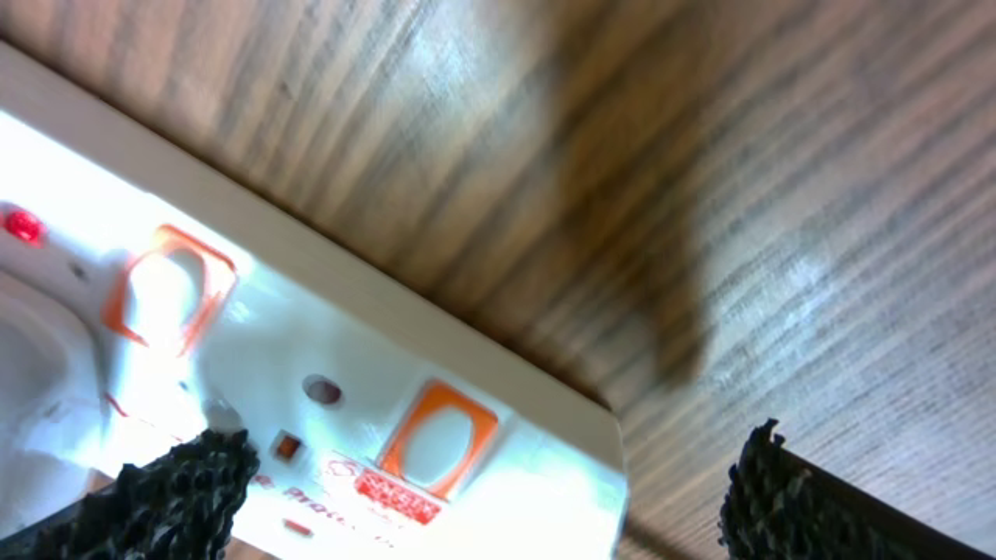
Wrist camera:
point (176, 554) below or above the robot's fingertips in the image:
below
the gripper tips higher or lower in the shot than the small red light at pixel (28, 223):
lower
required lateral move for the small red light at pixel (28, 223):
left
